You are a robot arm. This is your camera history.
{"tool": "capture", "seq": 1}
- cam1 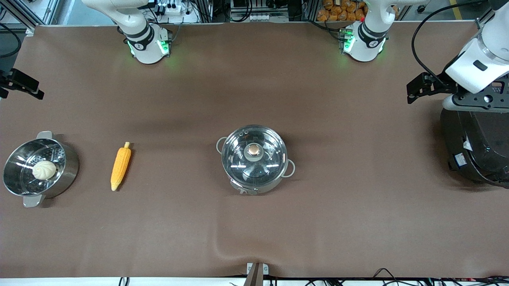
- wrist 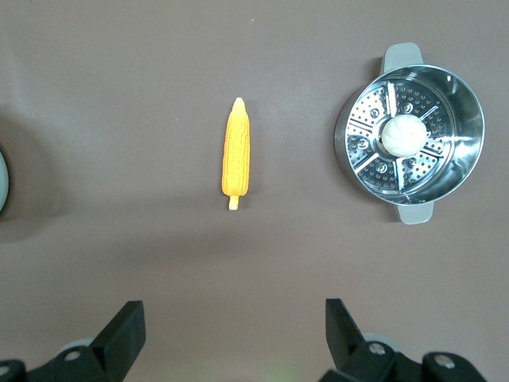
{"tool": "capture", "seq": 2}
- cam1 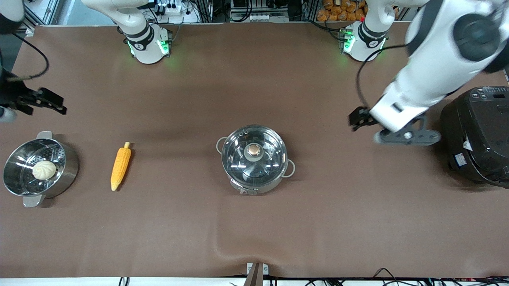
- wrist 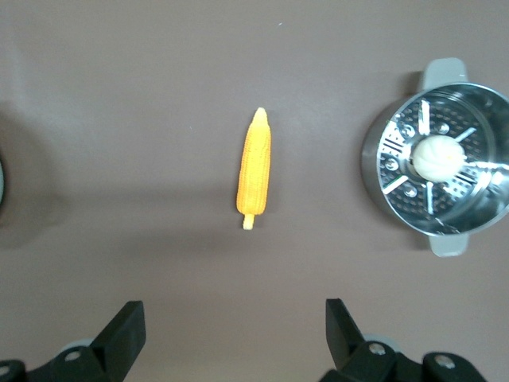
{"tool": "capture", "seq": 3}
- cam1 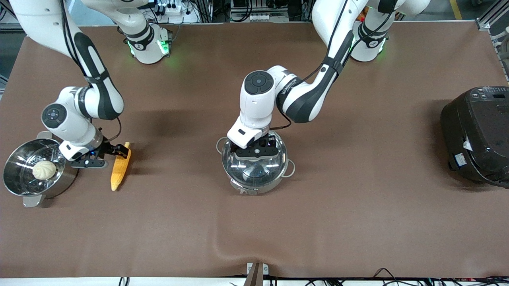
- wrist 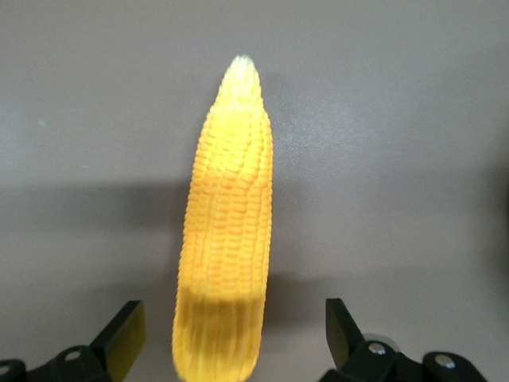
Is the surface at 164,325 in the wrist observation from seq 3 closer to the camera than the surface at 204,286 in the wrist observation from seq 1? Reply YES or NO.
YES.

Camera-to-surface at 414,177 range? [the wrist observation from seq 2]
54 centimetres.

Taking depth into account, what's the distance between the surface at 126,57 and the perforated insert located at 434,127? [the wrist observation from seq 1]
59 centimetres.

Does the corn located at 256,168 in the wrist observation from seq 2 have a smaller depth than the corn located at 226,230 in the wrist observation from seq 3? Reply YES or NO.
NO.

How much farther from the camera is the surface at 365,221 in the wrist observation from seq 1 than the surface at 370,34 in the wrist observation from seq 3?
43 centimetres.

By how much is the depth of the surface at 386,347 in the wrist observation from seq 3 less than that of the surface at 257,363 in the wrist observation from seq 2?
49 centimetres.

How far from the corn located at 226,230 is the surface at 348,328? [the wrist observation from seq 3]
7 centimetres.

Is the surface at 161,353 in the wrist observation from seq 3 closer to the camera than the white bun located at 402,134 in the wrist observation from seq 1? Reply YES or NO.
YES.

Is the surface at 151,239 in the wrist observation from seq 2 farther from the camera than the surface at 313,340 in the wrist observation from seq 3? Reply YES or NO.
YES.

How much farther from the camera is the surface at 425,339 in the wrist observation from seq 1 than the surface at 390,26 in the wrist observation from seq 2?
14 centimetres.

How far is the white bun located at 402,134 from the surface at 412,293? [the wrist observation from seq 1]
33 centimetres.

